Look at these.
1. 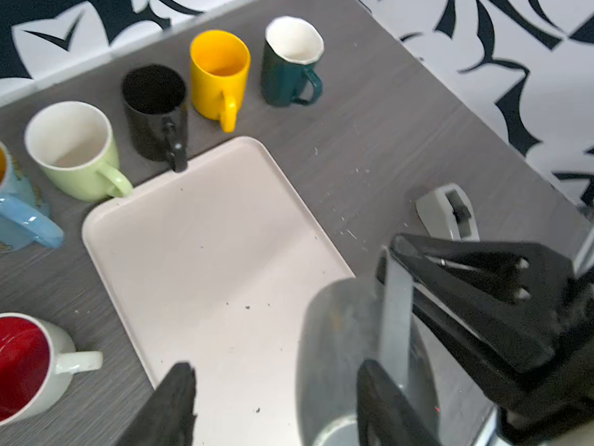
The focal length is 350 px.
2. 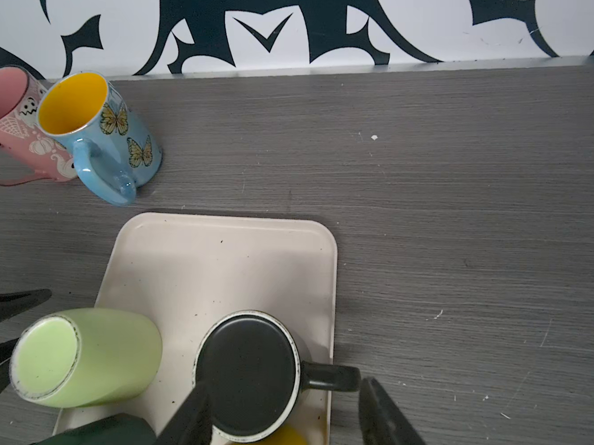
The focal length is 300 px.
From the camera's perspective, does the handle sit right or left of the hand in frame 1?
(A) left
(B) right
A
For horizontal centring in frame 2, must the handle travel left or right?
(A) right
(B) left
A
